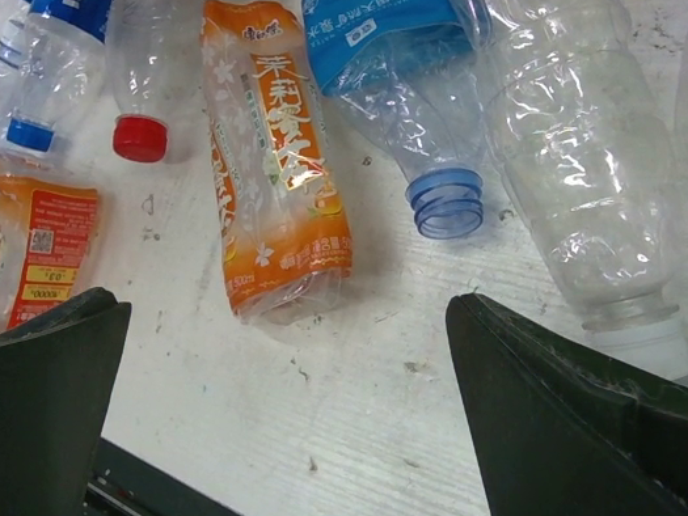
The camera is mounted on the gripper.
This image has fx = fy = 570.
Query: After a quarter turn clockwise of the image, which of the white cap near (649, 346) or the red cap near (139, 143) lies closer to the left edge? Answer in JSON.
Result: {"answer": "the white cap"}
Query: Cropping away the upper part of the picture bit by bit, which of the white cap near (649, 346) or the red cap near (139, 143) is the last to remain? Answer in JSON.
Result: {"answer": "the white cap"}
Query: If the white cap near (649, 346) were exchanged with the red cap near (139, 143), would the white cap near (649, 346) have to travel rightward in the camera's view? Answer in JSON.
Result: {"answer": "no"}
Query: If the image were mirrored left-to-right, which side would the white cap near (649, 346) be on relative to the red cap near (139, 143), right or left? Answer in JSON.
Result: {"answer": "left"}
